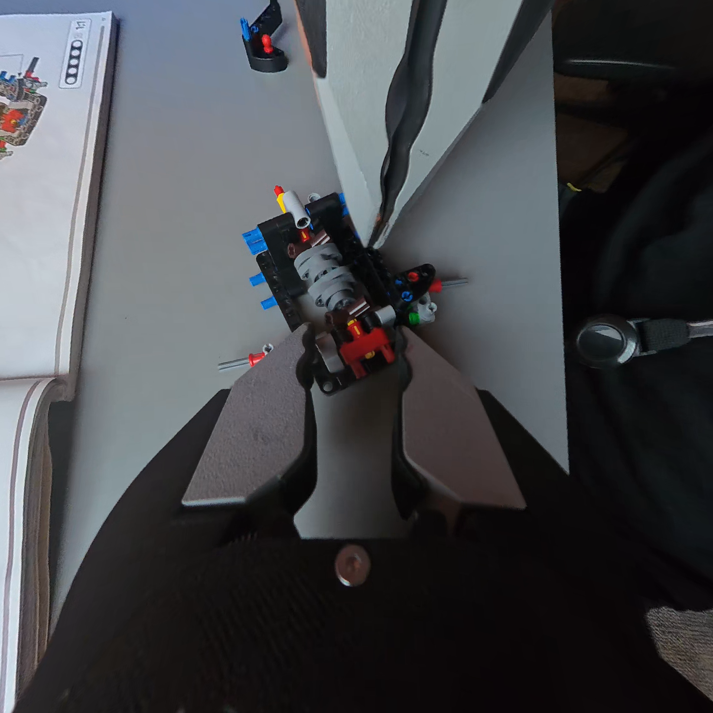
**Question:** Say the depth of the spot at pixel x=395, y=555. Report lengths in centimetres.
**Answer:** Around 5.1 centimetres.

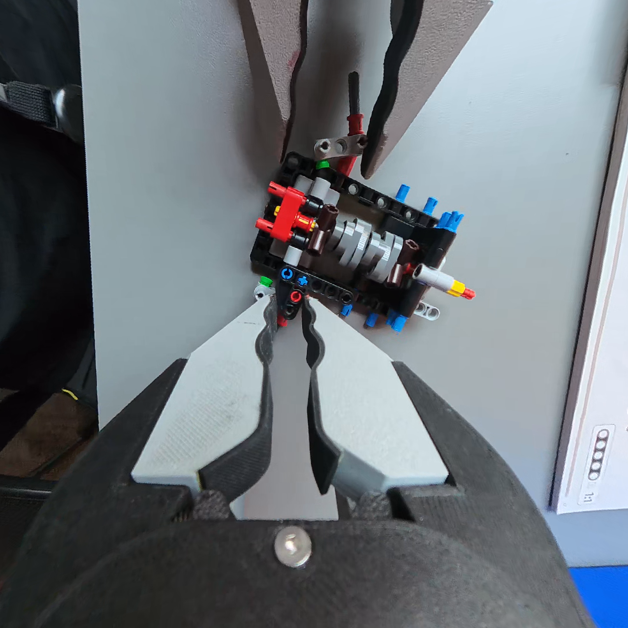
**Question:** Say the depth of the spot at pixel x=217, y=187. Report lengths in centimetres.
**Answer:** Around 16.3 centimetres.

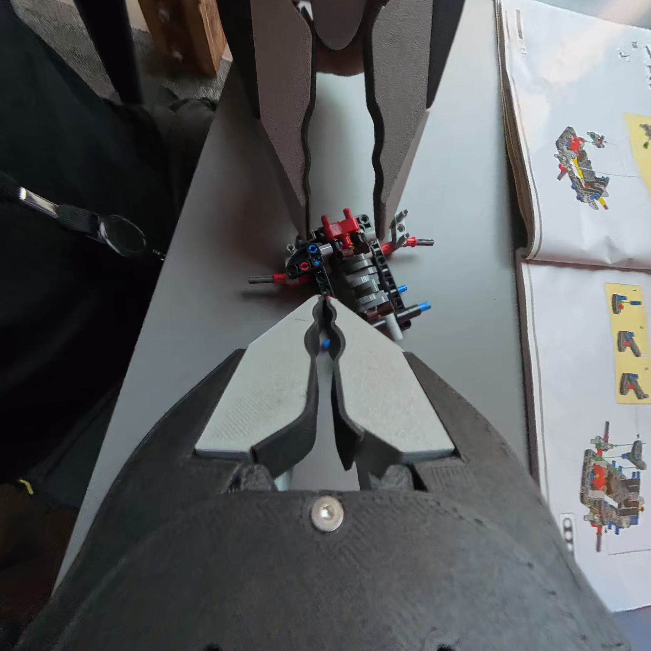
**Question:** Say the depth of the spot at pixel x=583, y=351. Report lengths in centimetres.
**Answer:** Around 22.0 centimetres.

